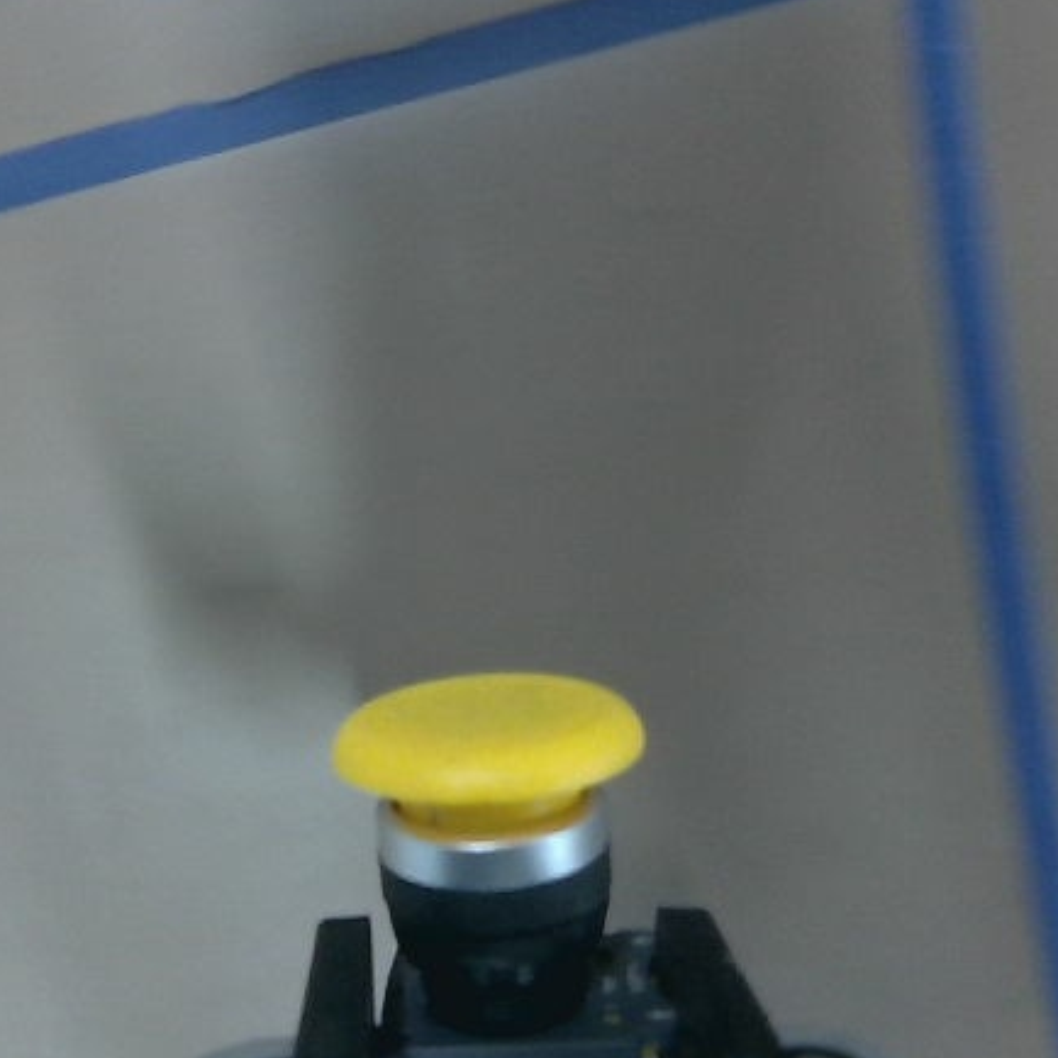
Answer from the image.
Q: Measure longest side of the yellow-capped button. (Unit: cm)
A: 4.0
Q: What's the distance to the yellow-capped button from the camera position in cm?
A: 14.4
